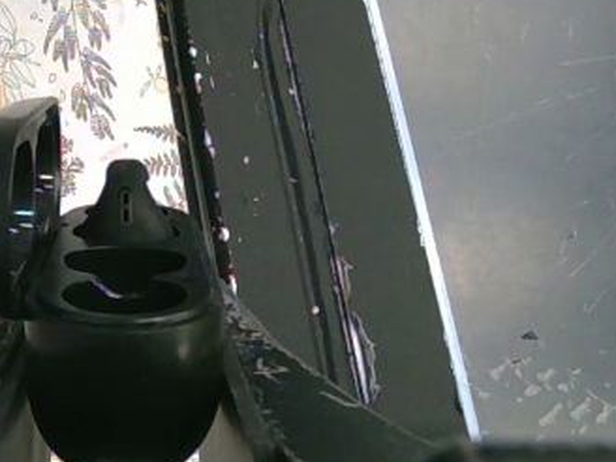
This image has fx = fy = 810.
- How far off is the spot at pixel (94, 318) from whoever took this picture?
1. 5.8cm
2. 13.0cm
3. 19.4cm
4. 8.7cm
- 4. 8.7cm
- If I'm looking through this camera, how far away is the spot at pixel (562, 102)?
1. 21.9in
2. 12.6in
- 1. 21.9in
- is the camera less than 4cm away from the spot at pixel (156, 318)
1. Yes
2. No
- 2. No
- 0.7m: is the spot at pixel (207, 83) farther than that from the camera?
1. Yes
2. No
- 2. No
